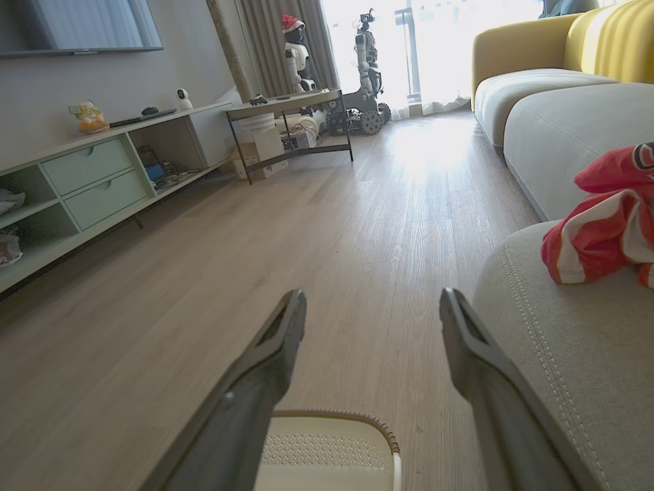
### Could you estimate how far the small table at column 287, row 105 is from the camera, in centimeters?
220.0 centimeters

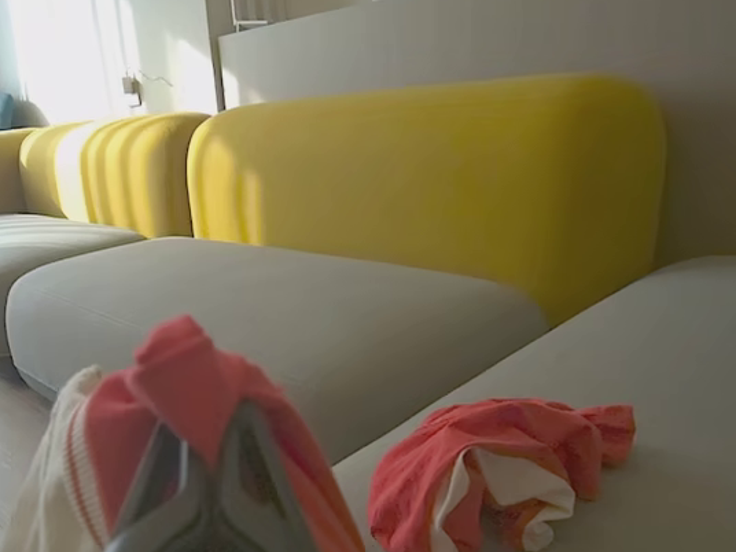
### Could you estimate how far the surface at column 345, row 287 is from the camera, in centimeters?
119.2 centimeters

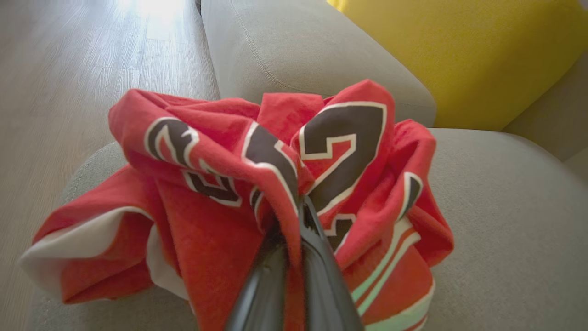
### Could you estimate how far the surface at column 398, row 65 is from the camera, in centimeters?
74.0 centimeters

